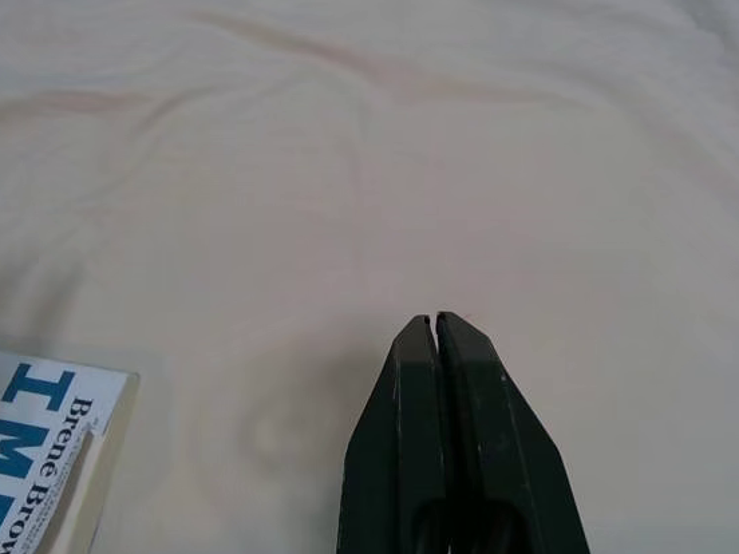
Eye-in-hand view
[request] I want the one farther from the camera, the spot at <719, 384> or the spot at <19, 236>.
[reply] the spot at <19, 236>
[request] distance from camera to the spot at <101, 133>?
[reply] 40cm
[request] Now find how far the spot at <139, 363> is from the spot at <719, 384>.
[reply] 33cm
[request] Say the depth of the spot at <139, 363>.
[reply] 34cm
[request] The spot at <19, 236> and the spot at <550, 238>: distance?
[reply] 36cm
